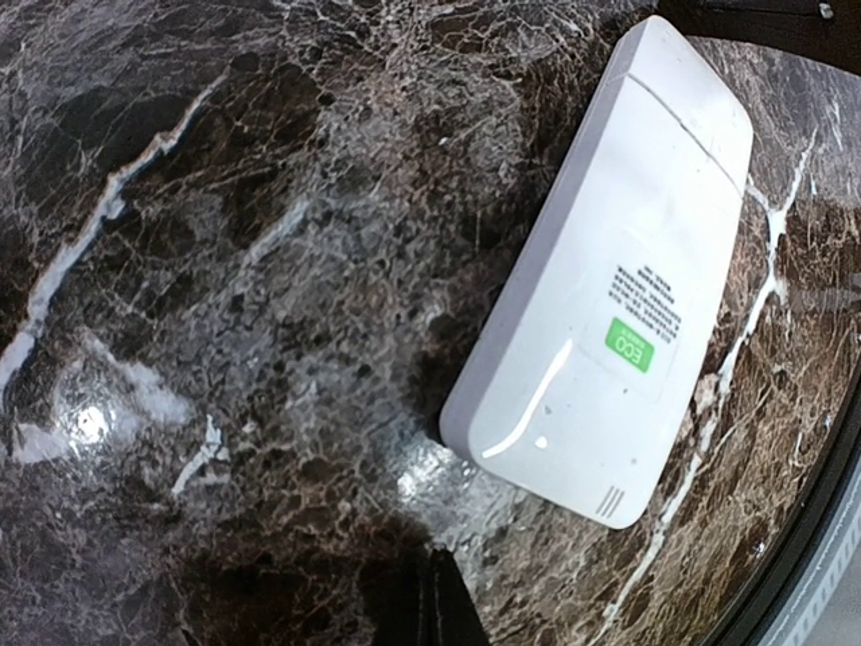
left-right and up-down from the gripper axis to the remote control at pixel <606, 269> ... right by 3.7cm and up by 6.0cm
the remote control at pixel <606, 269> along-axis offset from the fingertips ... 2.6cm
the green label at pixel <631, 345> offset from gripper (L/R) ... right by 4.3cm
Gripper-view vertical move to the green label at pixel <631, 345> ... up
